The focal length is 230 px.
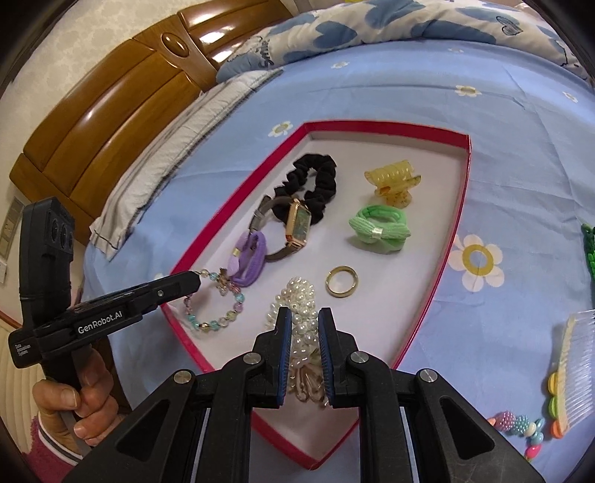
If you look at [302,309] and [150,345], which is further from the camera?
[150,345]

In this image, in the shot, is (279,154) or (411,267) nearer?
(411,267)

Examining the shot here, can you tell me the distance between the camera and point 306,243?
19.4cm

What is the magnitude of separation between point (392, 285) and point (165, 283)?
0.165 metres

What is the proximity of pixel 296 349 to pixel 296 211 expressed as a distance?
4.21 inches

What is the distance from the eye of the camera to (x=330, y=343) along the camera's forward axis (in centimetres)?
8.8

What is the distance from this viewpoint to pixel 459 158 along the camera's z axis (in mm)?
170

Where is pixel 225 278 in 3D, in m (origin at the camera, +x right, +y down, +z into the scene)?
(-0.069, 0.021, 0.198)

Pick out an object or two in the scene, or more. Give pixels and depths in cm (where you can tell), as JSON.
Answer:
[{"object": "gold watch", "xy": [297, 226], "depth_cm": 18.3}, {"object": "wooden headboard", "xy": [111, 97]}, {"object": "purple bow tie", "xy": [249, 262]}, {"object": "black scrunchie", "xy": [312, 185]}, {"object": "gold ring", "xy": [341, 285]}, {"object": "red-rimmed white tray", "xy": [457, 207]}]

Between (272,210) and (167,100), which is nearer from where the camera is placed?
(272,210)

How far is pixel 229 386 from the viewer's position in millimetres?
62

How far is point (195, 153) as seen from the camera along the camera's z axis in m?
0.463

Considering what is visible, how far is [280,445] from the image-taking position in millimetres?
91

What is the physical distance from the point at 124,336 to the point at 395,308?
0.333 metres

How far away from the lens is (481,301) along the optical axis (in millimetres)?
112

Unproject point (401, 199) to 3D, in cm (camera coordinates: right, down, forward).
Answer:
(8.0, -4.5, 17.1)

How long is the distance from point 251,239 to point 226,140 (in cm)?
33.4

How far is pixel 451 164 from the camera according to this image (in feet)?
0.567
